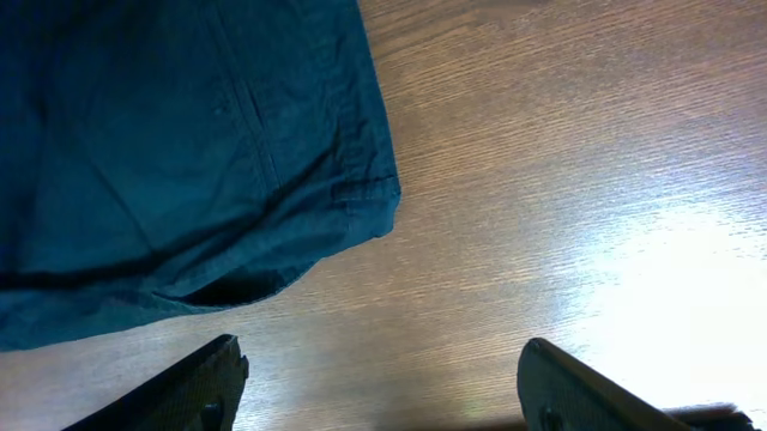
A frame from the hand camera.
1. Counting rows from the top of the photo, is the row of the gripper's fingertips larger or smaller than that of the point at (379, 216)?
Larger
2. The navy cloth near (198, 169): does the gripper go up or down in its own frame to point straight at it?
Down
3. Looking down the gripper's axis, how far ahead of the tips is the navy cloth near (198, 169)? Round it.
0.22m
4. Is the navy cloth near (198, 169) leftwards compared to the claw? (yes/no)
Yes
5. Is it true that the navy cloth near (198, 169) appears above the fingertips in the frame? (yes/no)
Yes
